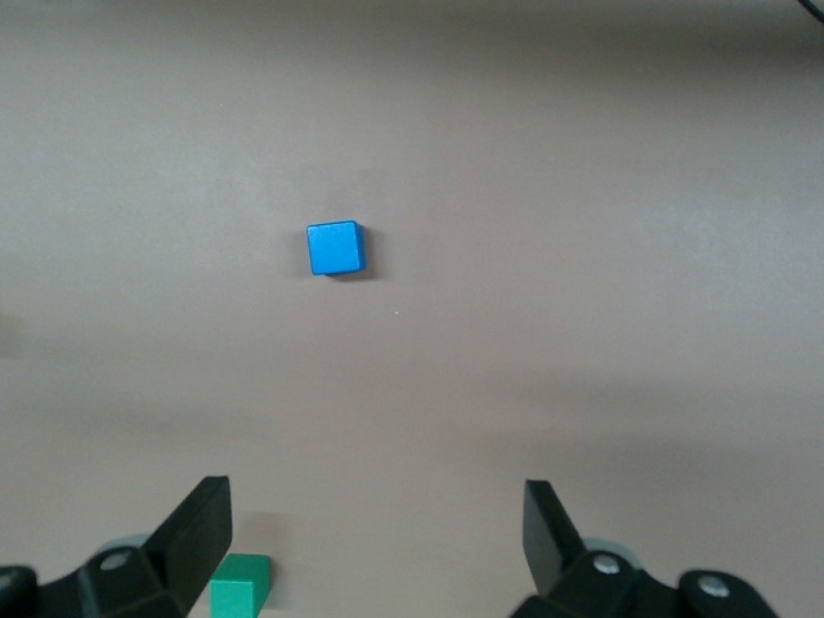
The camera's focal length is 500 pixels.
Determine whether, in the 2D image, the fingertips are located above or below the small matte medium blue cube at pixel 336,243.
Below

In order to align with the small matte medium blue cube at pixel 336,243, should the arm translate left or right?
Left

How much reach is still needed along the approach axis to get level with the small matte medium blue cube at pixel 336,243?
0.344 m

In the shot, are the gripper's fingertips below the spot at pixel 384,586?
No

